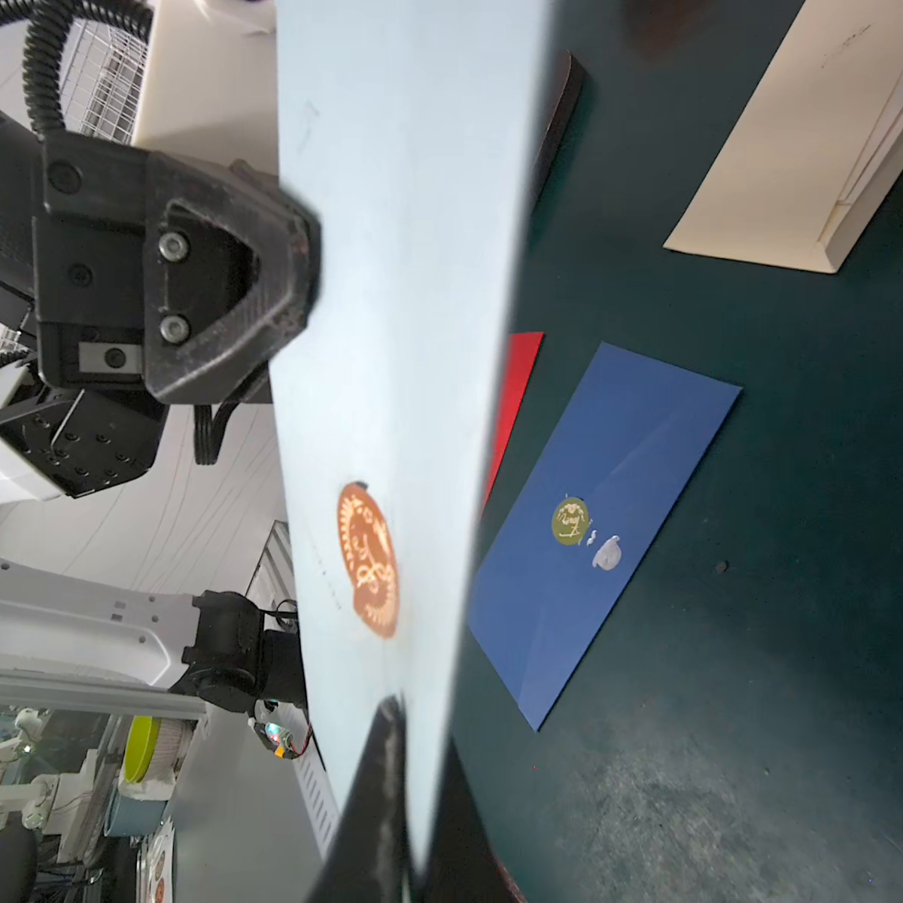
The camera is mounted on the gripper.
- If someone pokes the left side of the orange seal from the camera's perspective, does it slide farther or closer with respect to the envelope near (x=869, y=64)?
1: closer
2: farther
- 1
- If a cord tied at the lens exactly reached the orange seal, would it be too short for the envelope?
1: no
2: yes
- 2
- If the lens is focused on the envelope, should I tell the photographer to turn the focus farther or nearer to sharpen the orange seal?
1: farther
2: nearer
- 2
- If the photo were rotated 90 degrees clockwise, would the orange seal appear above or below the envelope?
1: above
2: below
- 1
